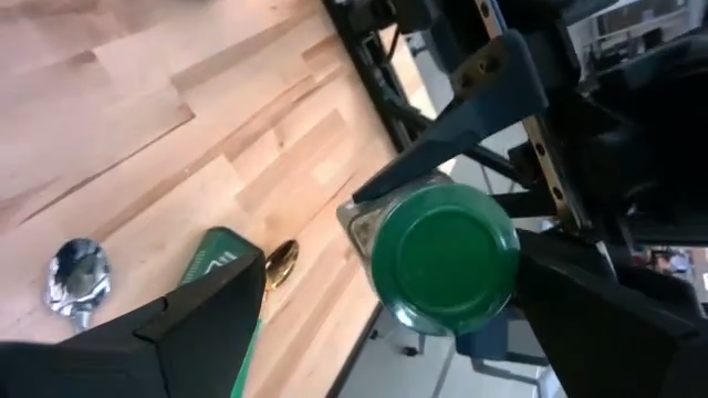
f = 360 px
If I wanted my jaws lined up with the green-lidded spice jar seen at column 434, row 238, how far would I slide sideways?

Right by 1.1 cm

